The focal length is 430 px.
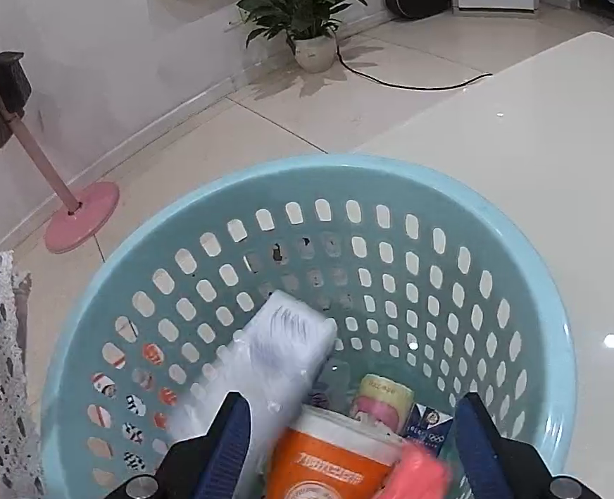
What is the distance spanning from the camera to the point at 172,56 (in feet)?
5.485

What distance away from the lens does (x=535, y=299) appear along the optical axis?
0.169 metres

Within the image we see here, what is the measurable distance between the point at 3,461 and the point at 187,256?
0.178 meters

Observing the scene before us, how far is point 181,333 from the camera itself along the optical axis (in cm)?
30.2

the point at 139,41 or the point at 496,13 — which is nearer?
the point at 139,41

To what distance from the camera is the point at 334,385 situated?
378 mm

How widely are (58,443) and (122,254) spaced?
0.124 m

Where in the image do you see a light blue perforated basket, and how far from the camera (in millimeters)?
[189, 236], 283 millimeters

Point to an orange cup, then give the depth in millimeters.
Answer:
[322, 490], 276 millimeters

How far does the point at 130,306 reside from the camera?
265 millimetres

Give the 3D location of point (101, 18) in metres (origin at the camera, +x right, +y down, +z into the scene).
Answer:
(-0.832, -0.928, 1.411)

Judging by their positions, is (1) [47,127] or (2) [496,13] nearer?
(1) [47,127]

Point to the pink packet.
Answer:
(414,493)

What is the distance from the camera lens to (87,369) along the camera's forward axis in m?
0.229

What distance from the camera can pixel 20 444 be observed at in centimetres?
16.7

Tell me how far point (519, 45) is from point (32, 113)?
2.121m

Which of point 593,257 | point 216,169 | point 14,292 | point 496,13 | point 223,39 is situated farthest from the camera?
point 496,13

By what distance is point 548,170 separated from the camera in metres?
0.554

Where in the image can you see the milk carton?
(266,370)

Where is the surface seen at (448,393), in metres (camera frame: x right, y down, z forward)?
(0.114, 0.116, 0.325)

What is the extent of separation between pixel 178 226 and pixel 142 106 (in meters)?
1.691
